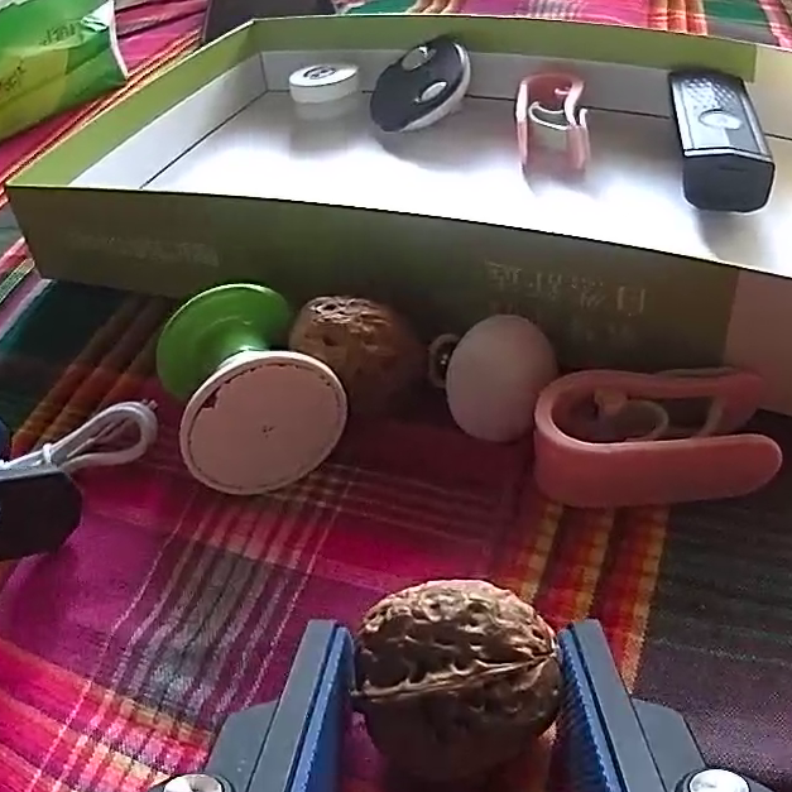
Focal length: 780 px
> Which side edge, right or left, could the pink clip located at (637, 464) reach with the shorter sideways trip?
Right
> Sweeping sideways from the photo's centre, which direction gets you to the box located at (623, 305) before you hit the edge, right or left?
Right
